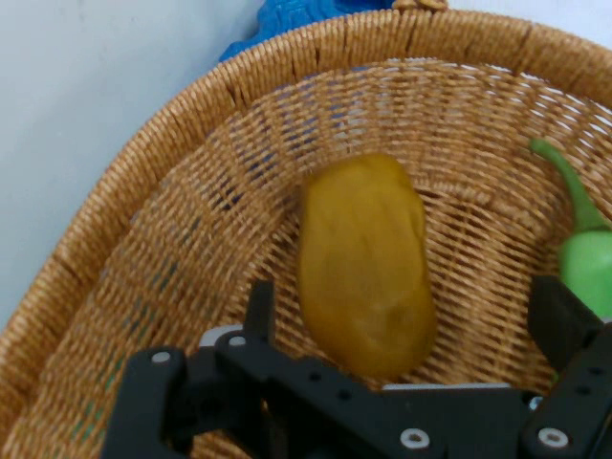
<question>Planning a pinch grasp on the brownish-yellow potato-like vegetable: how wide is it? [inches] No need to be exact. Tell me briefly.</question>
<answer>Width-wise, the brownish-yellow potato-like vegetable comes in at 2 inches.</answer>
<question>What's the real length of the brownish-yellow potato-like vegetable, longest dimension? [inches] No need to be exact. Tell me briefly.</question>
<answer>The length of the brownish-yellow potato-like vegetable is about 4 inches.</answer>
